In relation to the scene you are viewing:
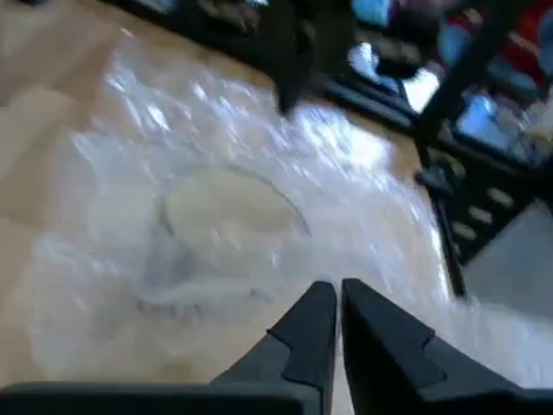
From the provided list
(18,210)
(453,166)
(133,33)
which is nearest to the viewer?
(18,210)

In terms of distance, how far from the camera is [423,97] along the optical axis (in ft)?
2.113

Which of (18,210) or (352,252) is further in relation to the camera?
(352,252)

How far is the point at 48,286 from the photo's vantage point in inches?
11.15

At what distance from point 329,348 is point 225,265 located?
282 mm

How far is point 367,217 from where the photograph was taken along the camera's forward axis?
46.4 centimetres

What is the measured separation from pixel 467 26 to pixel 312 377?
59.1 cm

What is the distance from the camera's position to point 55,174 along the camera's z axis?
352 mm

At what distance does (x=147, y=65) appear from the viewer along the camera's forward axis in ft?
1.704

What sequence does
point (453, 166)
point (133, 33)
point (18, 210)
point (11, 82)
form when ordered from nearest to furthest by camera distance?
point (18, 210), point (11, 82), point (133, 33), point (453, 166)

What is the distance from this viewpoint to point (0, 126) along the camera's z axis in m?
0.366

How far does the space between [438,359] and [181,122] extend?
43.1 cm

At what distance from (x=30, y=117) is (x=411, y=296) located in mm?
368

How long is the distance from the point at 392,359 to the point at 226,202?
13.45 inches

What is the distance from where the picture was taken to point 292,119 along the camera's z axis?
0.554 metres

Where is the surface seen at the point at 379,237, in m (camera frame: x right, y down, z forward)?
(0.106, 0.031, 0.446)

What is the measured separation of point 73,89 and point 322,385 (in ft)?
1.463

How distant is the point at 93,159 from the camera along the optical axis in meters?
0.380

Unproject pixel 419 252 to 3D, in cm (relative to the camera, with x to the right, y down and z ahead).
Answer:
(14.9, 4.7, 45.1)

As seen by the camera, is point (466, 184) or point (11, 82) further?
point (466, 184)

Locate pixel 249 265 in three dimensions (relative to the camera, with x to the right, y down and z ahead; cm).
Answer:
(-2.1, 4.7, 35.7)

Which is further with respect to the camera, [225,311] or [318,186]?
[318,186]

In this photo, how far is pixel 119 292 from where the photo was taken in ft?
0.978
